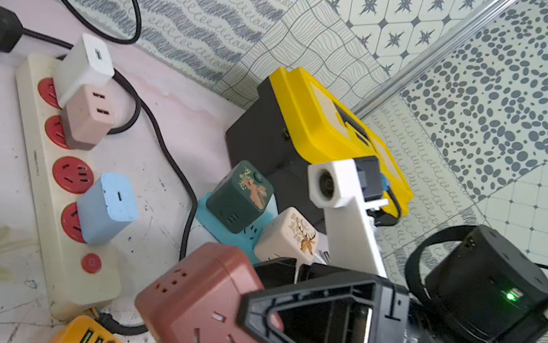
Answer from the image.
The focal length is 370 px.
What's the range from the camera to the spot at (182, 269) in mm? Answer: 205 mm
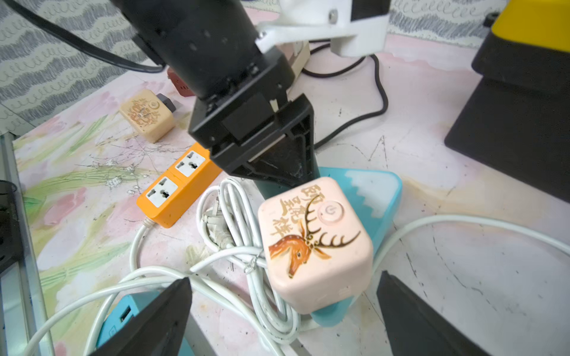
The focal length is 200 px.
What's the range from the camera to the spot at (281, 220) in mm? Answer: 117 mm
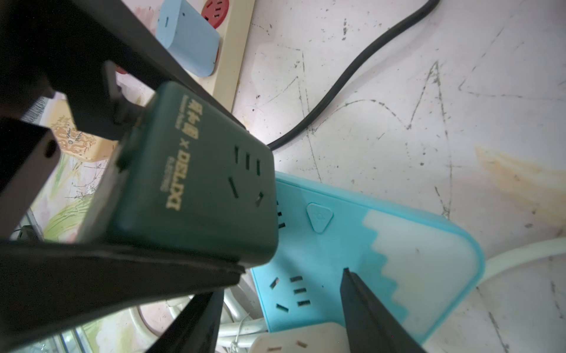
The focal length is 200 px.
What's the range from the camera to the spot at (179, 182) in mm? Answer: 57 mm
